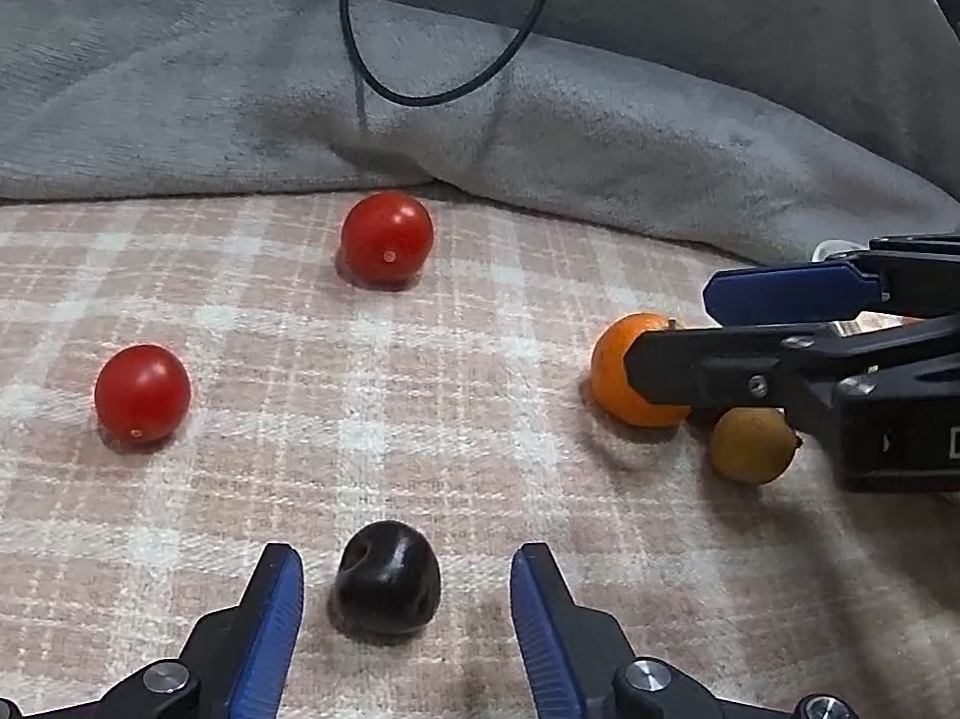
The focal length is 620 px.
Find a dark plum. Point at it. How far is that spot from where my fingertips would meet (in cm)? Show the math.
Where the fingertips would meet: pixel (407, 562), depth ≈ 13.1 cm
Dark plum: pixel (386, 579), depth ≈ 12.2 cm
Ahead = object depth - fingertip depth = 12.2 - 13.1 = -0.9 cm
Right of the fingertips ≈ -0.4 cm
Down from the fingertips ≈ 0.1 cm
Distance = sqrt(ahead^2 + right^2 + down^2) = sqrt((-0.9)^2 + (-0.4)^2 + 0.1^2) = 1.0 cm
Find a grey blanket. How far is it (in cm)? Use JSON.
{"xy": [319, 67], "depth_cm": 21.2}
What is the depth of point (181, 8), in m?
0.202
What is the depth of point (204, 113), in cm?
20.7
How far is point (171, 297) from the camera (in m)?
0.184
